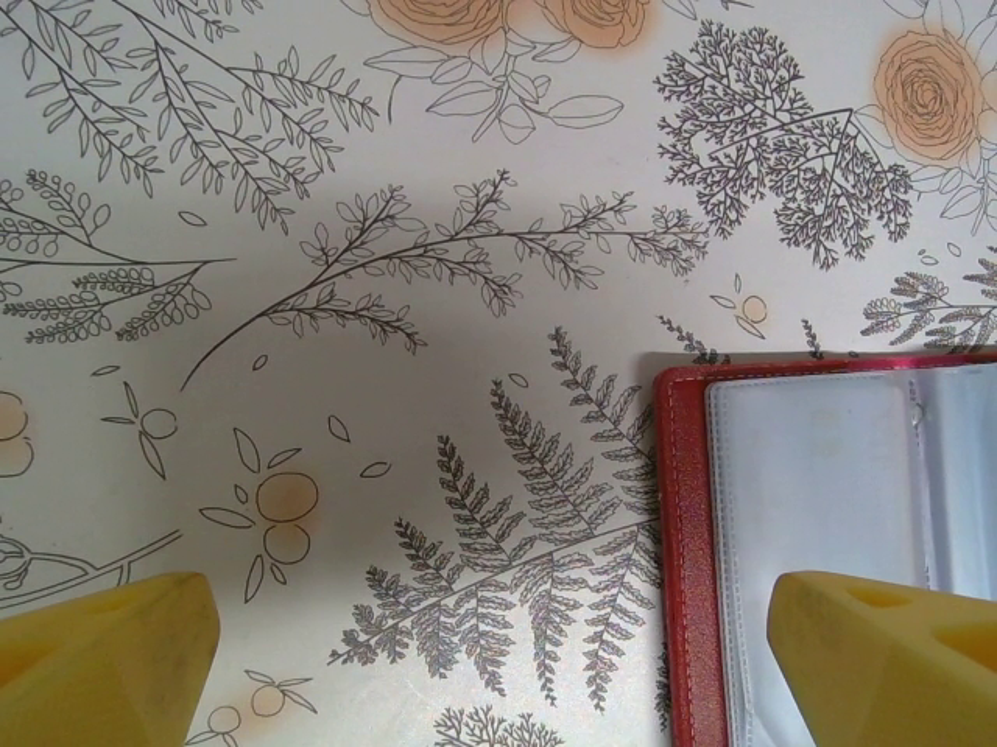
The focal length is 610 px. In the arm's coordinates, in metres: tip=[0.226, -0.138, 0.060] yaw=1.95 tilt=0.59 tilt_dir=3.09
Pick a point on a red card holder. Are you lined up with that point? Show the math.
Red card holder: at (697, 704)
Going straight down, the gripper lands at: (458, 539)
Offset right in the image ≈ 0.057 m
Offset up in the image ≈ -0.042 m
Image right, in the arm's axes = (cos(yaw), sin(yaw)) = (cos(1.95), sin(1.95)) = (-0.370, 0.929)
Image up, in the arm's axes = (-sin(yaw), cos(yaw)) = (-0.929, -0.370)
Move = offset right * image right + offset up * image up = 0.057 * (-0.370, 0.929) + (-0.042) * (-0.929, -0.370) = (0.018, 0.068) m
Goal = tip + move = (0.226, -0.138) + (0.018, 0.068) = (0.244, -0.070) m
Length of the move = sqrt(0.018^2 + 0.068^2) = 0.070 m
Lined up (within 0.02 m)? 0.070 >= 0.02, so no
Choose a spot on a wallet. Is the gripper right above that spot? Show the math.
Wallet: at (852, 467)
Going straight down, the gripper lands at: (458, 539)
Offset right in the image ≈ 0.108 m
Offset up in the image ≈ 0.013 m
Image right, in the arm's axes = (cos(yaw), sin(yaw)) = (cos(1.95), sin(1.95)) = (-0.370, 0.929)
Image up, in the arm's axes = (-sin(yaw), cos(yaw)) = (-0.929, -0.370)
Move = offset right * image right + offset up * image up = 0.108 * (-0.370, 0.929) + 0.013 * (-0.929, -0.370) = (-0.052, 0.096) m
Goal = tip + move = (0.226, -0.138) + (-0.052, 0.096) = (0.174, -0.042) m
Length of the move = sqrt((-0.052)^2 + 0.096^2) = 0.109 m
Lined up (within 0.02 m)? 0.109 >= 0.02, so no
